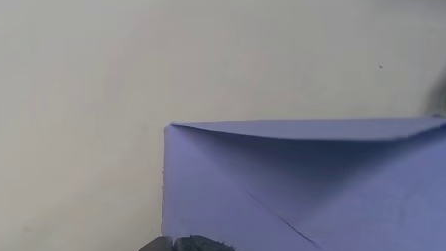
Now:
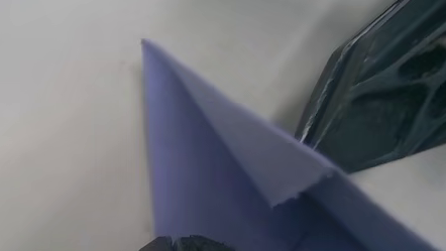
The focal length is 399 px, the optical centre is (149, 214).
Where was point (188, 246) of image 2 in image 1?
on the gripper
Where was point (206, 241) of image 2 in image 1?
on the gripper
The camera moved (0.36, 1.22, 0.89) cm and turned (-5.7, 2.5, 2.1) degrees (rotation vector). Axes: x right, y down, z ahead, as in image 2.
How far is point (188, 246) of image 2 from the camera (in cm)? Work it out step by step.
Same point in image 1: it moves with the camera, so can't triangulate
Estimated depth ≈ 7.8 cm
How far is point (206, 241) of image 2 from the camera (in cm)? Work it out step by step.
Same point in image 1: it moves with the camera, so can't triangulate
Estimated depth ≈ 8.1 cm
